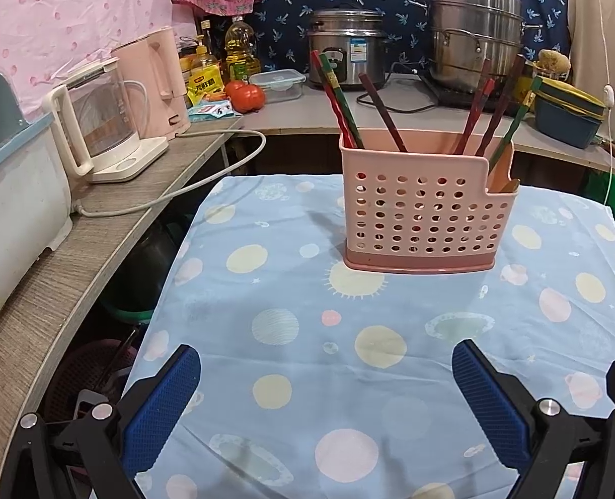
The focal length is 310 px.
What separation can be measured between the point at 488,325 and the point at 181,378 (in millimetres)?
288

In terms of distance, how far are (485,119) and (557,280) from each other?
54.0 cm

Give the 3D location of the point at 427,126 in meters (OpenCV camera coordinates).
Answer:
(0.254, -0.266, 0.595)

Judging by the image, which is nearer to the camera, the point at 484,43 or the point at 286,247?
the point at 286,247

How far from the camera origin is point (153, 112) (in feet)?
1.756

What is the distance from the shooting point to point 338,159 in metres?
0.805

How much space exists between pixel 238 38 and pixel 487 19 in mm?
722

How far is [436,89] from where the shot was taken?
0.707 m

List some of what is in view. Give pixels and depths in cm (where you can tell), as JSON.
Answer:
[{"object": "steel steamer pot", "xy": [476, 35], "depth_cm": 54.6}, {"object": "glass kettle", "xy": [101, 128]}, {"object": "rice cooker", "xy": [348, 50], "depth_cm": 73.2}, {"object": "pink kettle", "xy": [157, 83], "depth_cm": 50.4}, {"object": "blue planet-print tablecloth", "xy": [373, 369], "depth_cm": 25.6}, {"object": "pink perforated utensil holder", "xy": [426, 213], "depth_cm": 28.4}]

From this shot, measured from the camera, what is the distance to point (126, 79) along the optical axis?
18.48 inches

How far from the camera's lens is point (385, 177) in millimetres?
272

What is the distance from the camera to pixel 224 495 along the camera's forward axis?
17.9 cm

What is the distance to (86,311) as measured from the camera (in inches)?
10.74

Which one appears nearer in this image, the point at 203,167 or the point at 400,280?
the point at 400,280

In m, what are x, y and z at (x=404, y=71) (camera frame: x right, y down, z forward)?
(0.367, -0.694, 1.013)

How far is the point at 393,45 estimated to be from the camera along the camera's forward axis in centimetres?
94.2

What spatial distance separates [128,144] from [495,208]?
58.3cm

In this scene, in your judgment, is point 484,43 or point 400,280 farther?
point 484,43
